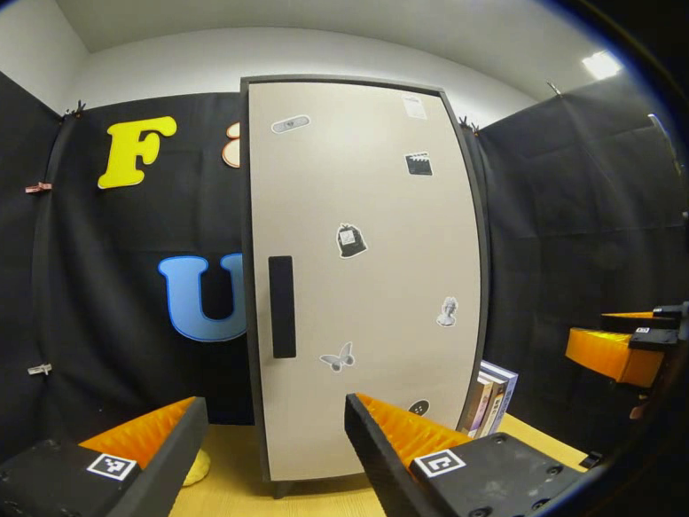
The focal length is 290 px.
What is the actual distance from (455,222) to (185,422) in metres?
0.445

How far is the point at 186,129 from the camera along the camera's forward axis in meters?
0.778

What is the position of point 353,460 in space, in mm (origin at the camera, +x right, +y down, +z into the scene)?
(43, 370, 356)

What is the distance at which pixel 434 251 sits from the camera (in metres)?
0.416

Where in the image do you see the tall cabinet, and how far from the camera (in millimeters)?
(363,279), 383 millimeters

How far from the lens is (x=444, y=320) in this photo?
41.1cm

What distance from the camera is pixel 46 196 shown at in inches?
20.61

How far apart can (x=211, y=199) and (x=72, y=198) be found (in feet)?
1.653

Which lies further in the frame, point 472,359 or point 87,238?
point 87,238

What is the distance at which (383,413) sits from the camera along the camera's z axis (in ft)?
0.398

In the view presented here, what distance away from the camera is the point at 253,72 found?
2.996 feet

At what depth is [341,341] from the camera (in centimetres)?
36.7

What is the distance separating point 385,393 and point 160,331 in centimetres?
66.9

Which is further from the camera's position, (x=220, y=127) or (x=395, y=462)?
(x=220, y=127)

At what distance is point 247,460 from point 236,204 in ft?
2.751

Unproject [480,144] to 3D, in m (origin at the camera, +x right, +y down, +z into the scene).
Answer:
(0.751, -0.658, 1.259)

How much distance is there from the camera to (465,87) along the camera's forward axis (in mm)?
1172

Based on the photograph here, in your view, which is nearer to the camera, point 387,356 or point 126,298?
point 387,356
